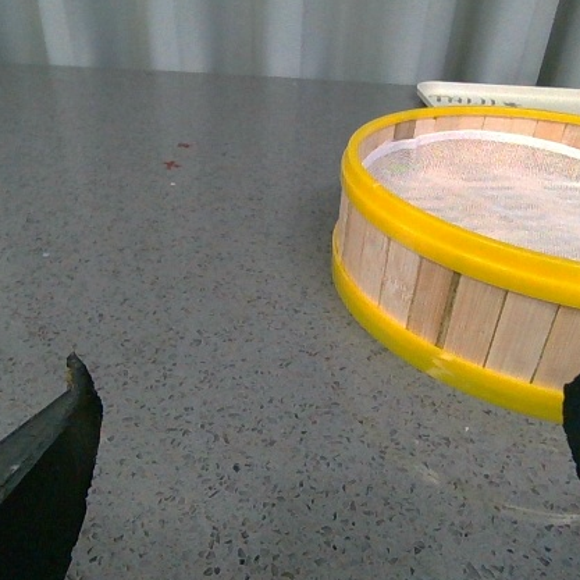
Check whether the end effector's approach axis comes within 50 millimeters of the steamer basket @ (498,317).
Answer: nope
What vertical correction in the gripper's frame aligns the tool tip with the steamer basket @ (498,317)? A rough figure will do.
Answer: down 4 centimeters
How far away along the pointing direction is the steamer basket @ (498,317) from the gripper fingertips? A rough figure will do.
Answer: around 9 centimeters
